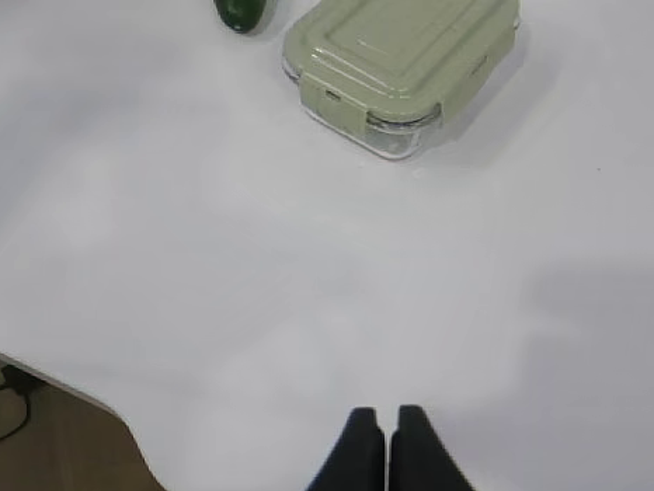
To center on the lunch box located at 403,59, the arm must translate right.
In this image, the depth of the lunch box located at 403,59 is roughly 38.2 centimeters.
From the wrist cam's viewpoint, getting the tool on the lunch box located at 403,59 means going up.
